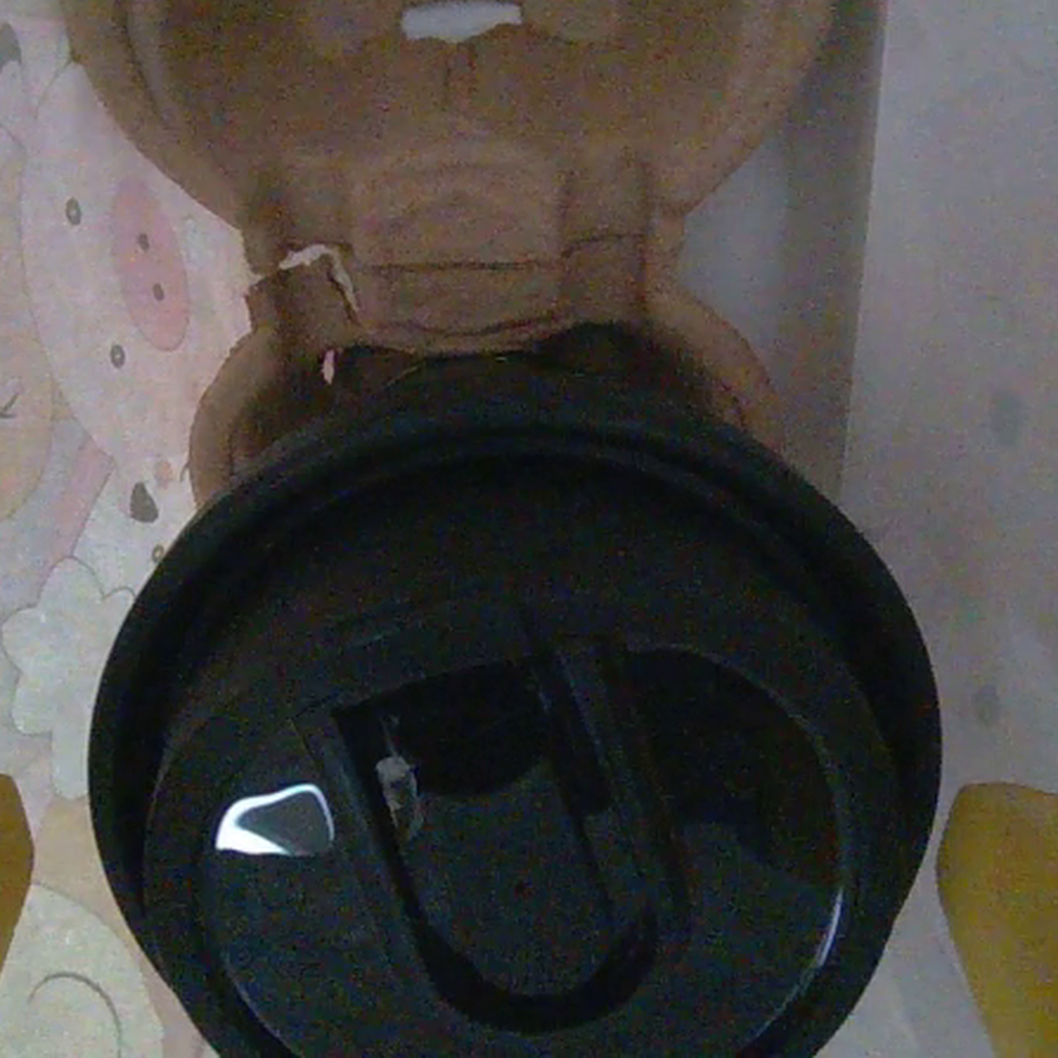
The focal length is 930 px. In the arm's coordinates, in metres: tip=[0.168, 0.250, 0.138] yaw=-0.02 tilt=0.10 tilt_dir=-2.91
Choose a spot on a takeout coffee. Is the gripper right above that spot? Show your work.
Takeout coffee: at (512, 730)
Going straight down, the gripper lands at: (484, 822)
Offset right in the image ~ 0.004 m
Offset up in the image ~ 0.020 m
Image right, in the arm's axes = (cos(yaw), sin(yaw)) = (cos(-0.02), sin(-0.02)) = (1.000, -0.020)
Image up, in the arm's axes = (-sin(yaw), cos(yaw)) = (0.020, 1.000)
Move = offset right * image right + offset up * image up = 0.004 * (1.000, -0.020) + 0.020 * (0.020, 1.000) = (0.004, 0.020) m
Target = tip + move = (0.168, 0.250) + (0.004, 0.020) = (0.172, 0.270) m
Distance to move = sqrt(0.004**2 + 0.020**2) = 0.02040 m
Lined up (within 0.02 m)? 0.02040 >= 0.02, so no
